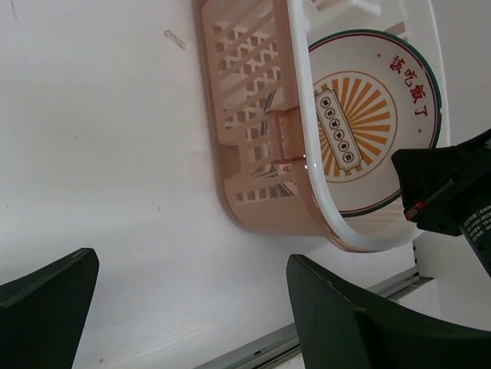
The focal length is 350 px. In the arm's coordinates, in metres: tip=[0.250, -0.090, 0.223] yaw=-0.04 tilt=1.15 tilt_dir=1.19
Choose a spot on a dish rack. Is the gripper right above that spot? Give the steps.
Dish rack: pixel (254, 40)
Going straight down, the gripper lands at: (57, 263)
Error right in the picture: about 0.139 m
Error up in the picture: about 0.217 m
Picture right, in the arm's axes = (cos(yaw), sin(yaw)) = (cos(-0.04), sin(-0.04)) = (0.999, -0.040)
Picture up, in the arm's axes = (-sin(yaw), cos(yaw)) = (0.040, 0.999)
Move = error right * picture right + error up * picture up = 0.139 * (0.999, -0.040) + 0.217 * (0.040, 0.999) = (0.148, 0.211) m
New position = tip + move = (0.250, -0.090) + (0.148, 0.211) = (0.398, 0.121) m
Distance to move = sqrt(0.148^2 + 0.211^2) = 0.258 m
Lined up (within 0.02 m)? 0.258 >= 0.02, so no
